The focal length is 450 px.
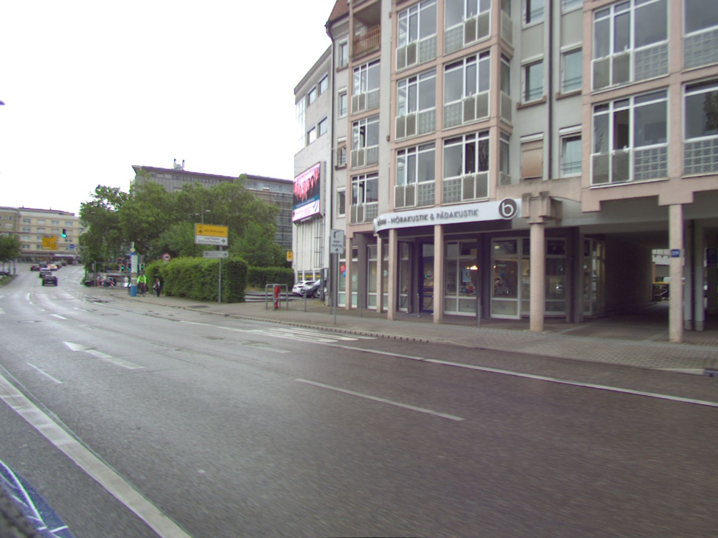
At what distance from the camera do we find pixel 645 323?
1651cm

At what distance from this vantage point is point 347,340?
44.9 ft

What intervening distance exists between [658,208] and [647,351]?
4.68 meters

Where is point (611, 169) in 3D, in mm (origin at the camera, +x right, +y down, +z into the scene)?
(7994, -3056, 13833)

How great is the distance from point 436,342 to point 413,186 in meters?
6.96

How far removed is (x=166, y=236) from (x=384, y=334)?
5417 centimetres

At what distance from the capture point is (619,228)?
15484 millimetres

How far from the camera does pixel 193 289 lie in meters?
32.3

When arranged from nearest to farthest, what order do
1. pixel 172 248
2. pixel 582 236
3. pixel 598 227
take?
pixel 598 227
pixel 582 236
pixel 172 248

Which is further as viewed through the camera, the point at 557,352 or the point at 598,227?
the point at 598,227

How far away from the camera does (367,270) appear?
24.0 meters

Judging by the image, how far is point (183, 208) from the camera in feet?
246

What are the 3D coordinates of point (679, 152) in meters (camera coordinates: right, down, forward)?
(8.44, -3.00, 11.45)

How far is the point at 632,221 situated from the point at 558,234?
12.1ft

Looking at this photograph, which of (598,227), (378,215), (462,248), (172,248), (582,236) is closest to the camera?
(598,227)

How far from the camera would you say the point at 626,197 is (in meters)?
12.3

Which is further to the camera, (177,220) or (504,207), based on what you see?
(177,220)

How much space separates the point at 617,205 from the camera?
44.2ft

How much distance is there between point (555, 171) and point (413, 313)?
9.41 meters

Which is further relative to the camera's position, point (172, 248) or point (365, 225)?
point (172, 248)

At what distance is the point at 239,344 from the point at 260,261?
1992 inches

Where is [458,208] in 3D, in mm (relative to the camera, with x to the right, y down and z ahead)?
(3592, -2106, 15978)

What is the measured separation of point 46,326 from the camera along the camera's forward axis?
1673 centimetres
